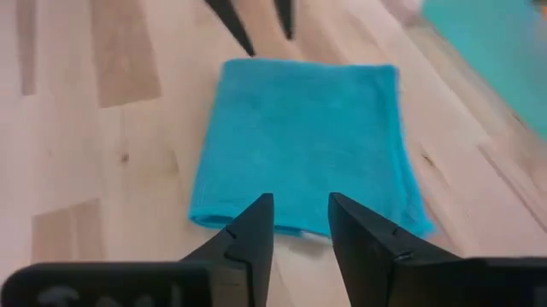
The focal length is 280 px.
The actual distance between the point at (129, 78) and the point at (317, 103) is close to 6 inches.
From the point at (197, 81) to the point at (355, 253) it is 8 inches.
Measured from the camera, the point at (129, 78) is 9 inches away.
